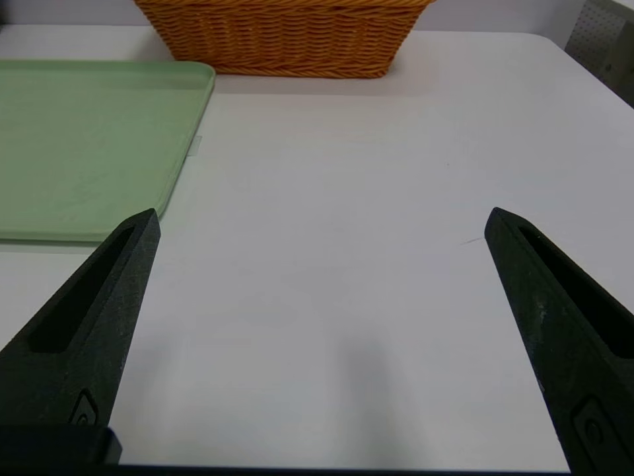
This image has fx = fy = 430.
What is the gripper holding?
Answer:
Nothing
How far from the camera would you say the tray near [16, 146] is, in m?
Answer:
0.330 metres
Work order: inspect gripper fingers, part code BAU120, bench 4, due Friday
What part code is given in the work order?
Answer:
BAU120
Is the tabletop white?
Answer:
Yes, it is.
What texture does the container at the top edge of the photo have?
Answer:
It has a woven, wicker-like texture.
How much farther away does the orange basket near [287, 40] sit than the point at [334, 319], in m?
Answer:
0.187 metres
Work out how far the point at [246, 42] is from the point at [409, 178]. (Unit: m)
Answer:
0.222 metres
